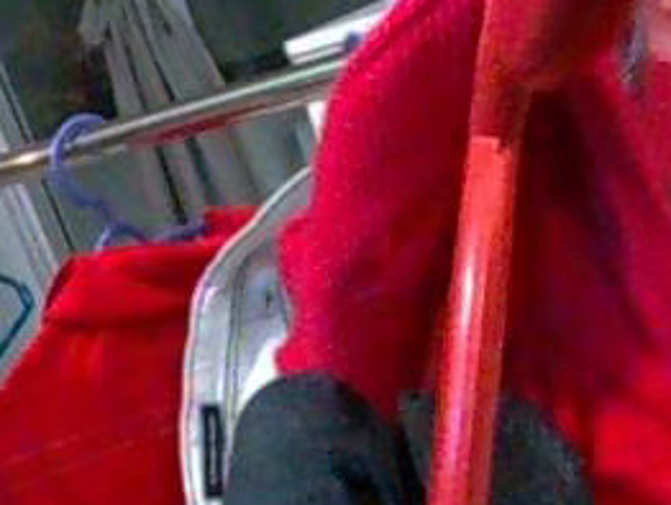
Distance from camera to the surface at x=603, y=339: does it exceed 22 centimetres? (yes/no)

no

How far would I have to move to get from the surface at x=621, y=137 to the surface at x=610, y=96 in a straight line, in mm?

The segment joining the surface at x=621, y=137 and the surface at x=610, y=96 has a length of 4 millimetres.

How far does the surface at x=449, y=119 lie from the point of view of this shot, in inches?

The surface at x=449, y=119 lies at roughly 3.7 inches from the camera.

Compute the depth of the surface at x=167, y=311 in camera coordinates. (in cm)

In camera coordinates, the surface at x=167, y=311 has a depth of 58.7 centimetres.

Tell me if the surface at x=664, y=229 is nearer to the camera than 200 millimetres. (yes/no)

yes

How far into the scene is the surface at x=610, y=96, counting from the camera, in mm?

Along the camera's viewing axis, the surface at x=610, y=96 is 93 millimetres out.

